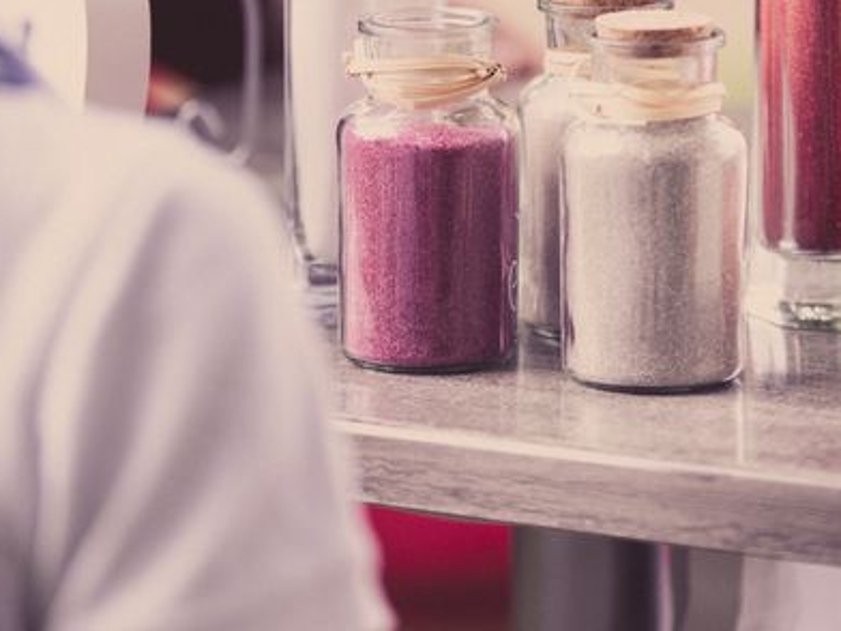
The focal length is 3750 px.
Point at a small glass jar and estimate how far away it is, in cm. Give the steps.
Position in the image: (653, 213)
Edges: (653, 11), (653, 389)
Size in pixels = 389 - 11 = 378 px
Real size: about 12.0 cm
Depth = focal length * real size / size in pixels = 3750 * 12.0 / 378 = 119.0 cm
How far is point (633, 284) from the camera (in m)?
1.195
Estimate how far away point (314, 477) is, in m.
0.896
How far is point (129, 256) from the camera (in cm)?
88.0
